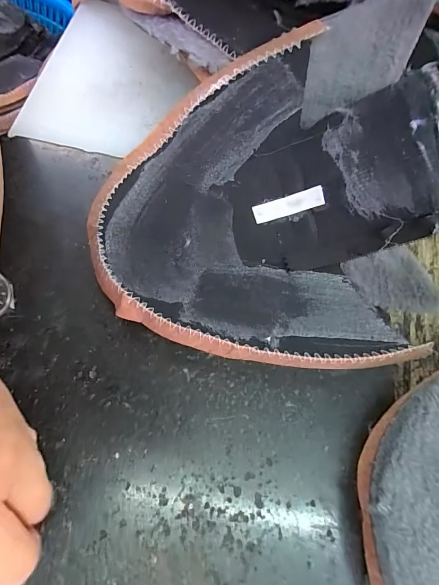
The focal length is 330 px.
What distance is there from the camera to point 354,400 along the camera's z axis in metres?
0.22

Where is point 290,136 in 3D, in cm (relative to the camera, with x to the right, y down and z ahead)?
(5.0, -11.3, 23.0)

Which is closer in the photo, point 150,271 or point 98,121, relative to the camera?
point 150,271

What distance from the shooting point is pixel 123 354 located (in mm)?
207

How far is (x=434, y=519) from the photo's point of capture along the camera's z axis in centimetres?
18.3

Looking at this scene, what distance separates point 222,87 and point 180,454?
24.3 cm

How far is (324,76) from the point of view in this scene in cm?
23.3

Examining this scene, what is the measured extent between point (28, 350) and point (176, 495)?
0.12 metres

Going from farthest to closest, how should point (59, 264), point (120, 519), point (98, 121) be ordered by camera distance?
point (98, 121) → point (59, 264) → point (120, 519)

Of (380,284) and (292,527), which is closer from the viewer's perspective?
(292,527)

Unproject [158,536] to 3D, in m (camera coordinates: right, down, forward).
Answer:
(-0.033, 0.125, 0.185)

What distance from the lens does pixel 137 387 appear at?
0.20 meters

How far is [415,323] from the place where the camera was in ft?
0.91

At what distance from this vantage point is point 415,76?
0.18 metres

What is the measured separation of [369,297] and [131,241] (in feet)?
0.54

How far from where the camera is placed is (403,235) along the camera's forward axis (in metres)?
0.21

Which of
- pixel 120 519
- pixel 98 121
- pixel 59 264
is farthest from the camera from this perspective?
pixel 98 121

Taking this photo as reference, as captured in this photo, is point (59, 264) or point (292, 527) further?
point (59, 264)

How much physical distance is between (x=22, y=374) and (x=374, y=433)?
0.688 feet

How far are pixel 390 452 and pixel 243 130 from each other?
0.22m

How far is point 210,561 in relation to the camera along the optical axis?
0.604 feet

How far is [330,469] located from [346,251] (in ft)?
0.43

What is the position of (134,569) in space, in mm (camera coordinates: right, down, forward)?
(-44, 137, 179)
